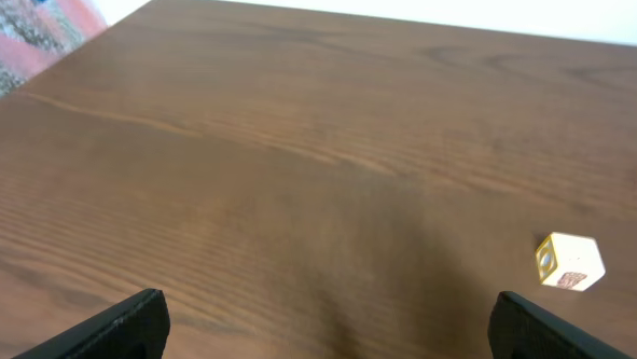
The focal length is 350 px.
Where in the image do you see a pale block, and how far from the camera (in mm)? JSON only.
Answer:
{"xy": [570, 259], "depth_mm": 245}

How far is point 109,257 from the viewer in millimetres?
297

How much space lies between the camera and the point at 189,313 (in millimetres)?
262

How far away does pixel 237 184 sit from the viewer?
0.35 metres

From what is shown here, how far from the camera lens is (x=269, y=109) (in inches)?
16.74

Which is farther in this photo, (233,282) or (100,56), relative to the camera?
(100,56)

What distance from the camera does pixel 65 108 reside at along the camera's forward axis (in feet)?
1.44

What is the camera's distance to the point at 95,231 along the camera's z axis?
1.034 feet

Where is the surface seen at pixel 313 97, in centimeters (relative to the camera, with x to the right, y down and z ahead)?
(-0.6, -10.2, 43.7)

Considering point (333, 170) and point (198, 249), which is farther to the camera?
point (333, 170)

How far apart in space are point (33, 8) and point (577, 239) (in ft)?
3.08

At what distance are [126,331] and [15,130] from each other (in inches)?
18.40

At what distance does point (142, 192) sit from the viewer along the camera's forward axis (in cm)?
34.4

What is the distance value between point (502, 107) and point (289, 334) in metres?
0.35

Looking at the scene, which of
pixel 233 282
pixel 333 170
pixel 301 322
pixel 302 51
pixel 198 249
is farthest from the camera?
pixel 302 51

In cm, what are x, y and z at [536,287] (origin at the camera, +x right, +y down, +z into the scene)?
(16.9, 8.4, 26.4)

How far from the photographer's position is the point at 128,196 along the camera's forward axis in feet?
1.12

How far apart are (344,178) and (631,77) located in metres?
0.42
